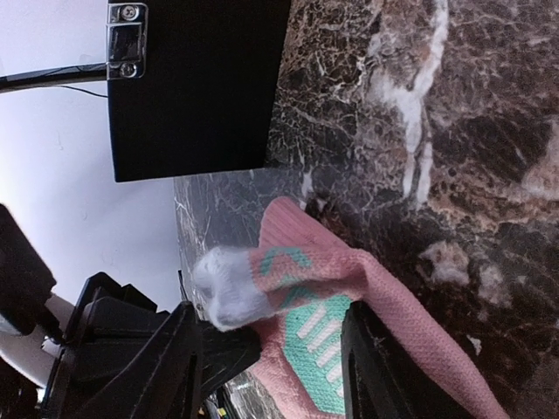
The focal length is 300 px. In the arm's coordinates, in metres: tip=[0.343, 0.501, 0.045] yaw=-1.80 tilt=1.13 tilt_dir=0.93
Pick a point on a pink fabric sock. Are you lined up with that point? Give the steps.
Pink fabric sock: pixel (300, 257)
Going straight down, the gripper lands at: (325, 301)
Error right in the picture ≈ -0.009 m
Error up in the picture ≈ 0.013 m
Picture right, in the arm's axes = (cos(yaw), sin(yaw)) = (cos(-1.80), sin(-1.80)) = (-0.227, -0.974)
Picture up, in the arm's axes = (-sin(yaw), cos(yaw)) = (0.974, -0.227)
Move = error right × picture right + error up × picture up = -0.009 × (-0.227, -0.974) + 0.013 × (0.974, -0.227) = (0.015, 0.006) m
Goal = tip + move = (0.343, 0.501) + (0.015, 0.006) = (0.358, 0.507) m
Length of the move = √(0.015² + 0.006²) = 0.016 m
Lined up (within 0.02 m)? 0.016 < 0.02, so yes
